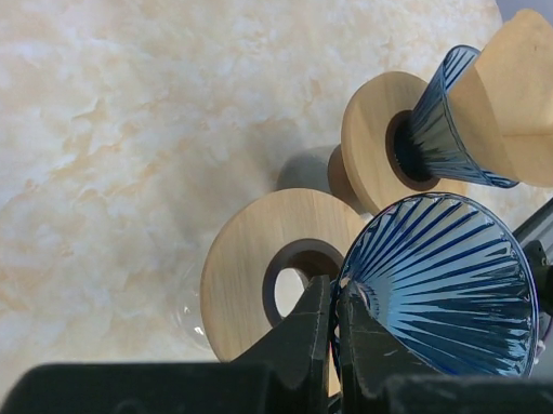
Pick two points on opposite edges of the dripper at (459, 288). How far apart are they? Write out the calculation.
Physical size ≈ 7.8 cm
Edge pixels: (373, 219), (535, 349)
Size in pixels = sqrt((535 - 373)^2 + (349 - 219)^2) = 208 px
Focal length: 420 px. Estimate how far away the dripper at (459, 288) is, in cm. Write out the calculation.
Distance from the camera = focal length * physical size / size in pixels = 420 * 7.8 / 208 = 15.8 cm
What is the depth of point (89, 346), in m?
0.30
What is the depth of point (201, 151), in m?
0.36
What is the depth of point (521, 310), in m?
0.16
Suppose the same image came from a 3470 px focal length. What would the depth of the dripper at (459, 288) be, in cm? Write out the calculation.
Distance from the camera = focal length * physical size / size in pixels = 3470 * 7.8 / 208 = 130.1 cm
